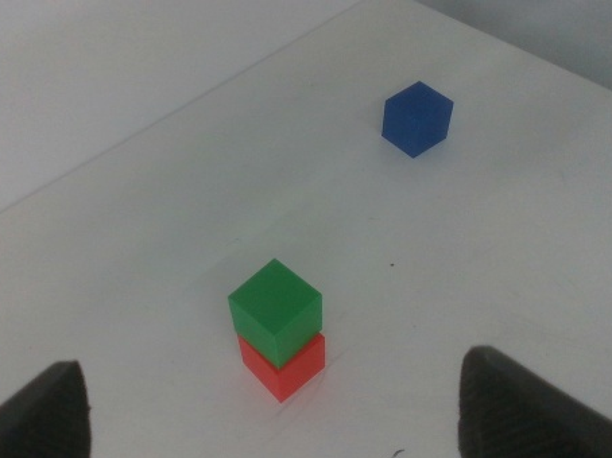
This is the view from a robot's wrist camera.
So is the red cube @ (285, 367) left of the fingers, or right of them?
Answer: I'm going with right.
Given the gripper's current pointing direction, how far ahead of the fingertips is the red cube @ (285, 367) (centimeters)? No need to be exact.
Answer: Estimated 32 cm.
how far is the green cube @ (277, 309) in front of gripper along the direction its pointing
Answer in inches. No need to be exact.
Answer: Close to 12 in.
